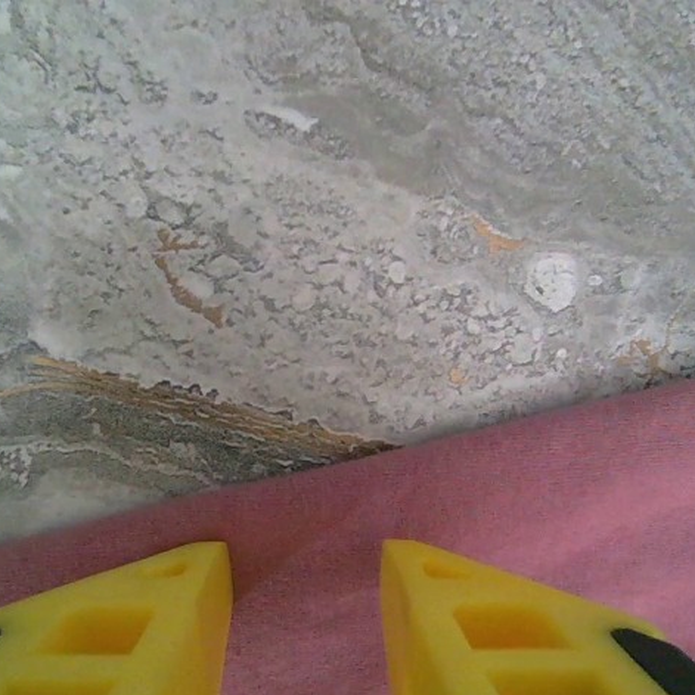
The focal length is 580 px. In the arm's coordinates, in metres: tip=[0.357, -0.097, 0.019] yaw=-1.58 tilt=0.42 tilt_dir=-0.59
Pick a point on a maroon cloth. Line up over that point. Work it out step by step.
Maroon cloth: at (620, 500)
Where the gripper would land: (299, 566)
Error right in the image: about 0.060 m
Error up in the image: about 0.007 m
Image right, in the arm's axes = (cos(yaw), sin(yaw)) = (cos(-1.58), sin(-1.58)) = (-0.009, -1.000)
Image up, in the arm's axes = (-sin(yaw), cos(yaw)) = (1.000, -0.009)
Move = error right * image right + error up * image up = 0.060 * (-0.009, -1.000) + 0.007 * (1.000, -0.009) = (0.006, -0.060) m
Target = tip + move = (0.357, -0.097) + (0.006, -0.060) = (0.363, -0.157) m
Distance to move = sqrt(0.006^2 + (-0.060)^2) = 0.060 m
Lined up before moving (within 0.02 m)? 0.060 >= 0.02, so no
